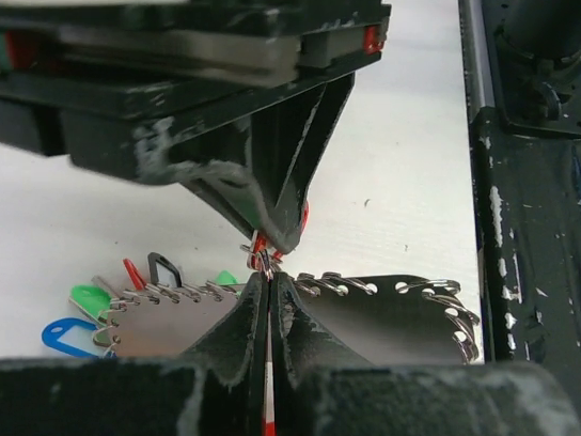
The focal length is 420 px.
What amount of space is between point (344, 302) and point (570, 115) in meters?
0.276

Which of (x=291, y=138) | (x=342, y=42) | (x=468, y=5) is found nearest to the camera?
(x=342, y=42)

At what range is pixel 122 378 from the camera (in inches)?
1.25

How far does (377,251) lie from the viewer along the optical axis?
0.261 metres

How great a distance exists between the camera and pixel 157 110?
67mm

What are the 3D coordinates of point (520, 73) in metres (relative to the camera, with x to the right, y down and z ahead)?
(0.184, -0.116, 0.339)

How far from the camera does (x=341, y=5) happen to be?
91 mm

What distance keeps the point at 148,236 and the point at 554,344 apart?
0.803ft

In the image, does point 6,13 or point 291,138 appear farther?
point 291,138

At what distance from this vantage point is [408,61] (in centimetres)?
35.8

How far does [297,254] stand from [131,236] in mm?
104

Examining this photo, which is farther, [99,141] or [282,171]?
[282,171]

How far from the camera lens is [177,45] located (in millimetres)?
67

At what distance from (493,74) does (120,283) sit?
32.6cm

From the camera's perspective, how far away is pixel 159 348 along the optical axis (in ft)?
0.568

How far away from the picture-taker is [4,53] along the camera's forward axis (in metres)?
0.072

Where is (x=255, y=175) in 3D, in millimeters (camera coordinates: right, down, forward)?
(-11, -13, 129)

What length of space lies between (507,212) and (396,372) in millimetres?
282

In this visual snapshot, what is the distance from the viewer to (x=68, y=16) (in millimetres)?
64

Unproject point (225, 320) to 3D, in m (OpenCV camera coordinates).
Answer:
(-0.015, 0.024, 0.097)

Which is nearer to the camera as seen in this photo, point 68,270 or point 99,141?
point 99,141

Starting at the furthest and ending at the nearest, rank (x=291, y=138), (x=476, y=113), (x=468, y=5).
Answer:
(x=468, y=5)
(x=476, y=113)
(x=291, y=138)

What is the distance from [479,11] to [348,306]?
14.73 inches
